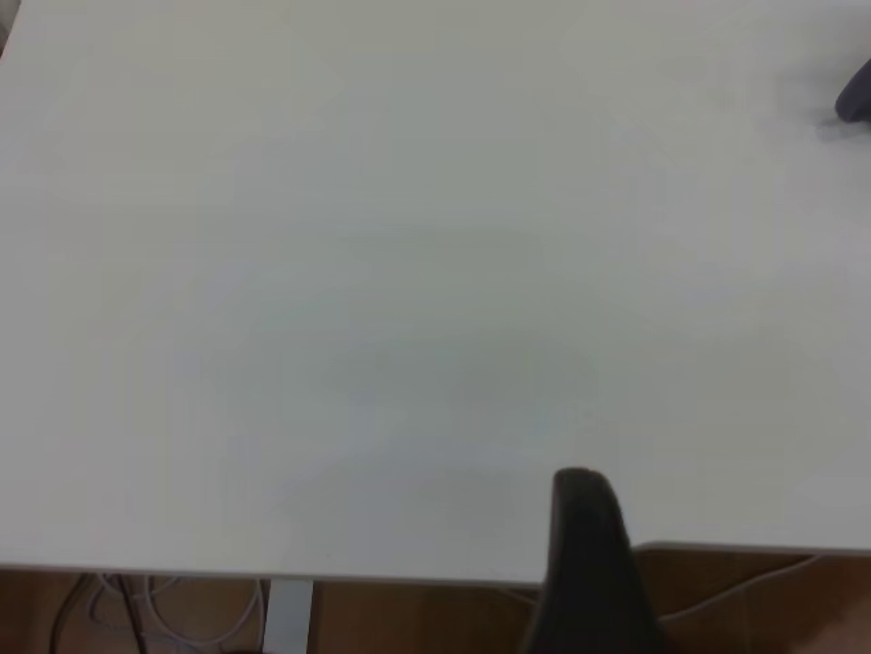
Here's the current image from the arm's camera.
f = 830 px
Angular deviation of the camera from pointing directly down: 26°
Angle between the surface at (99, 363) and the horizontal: 0°
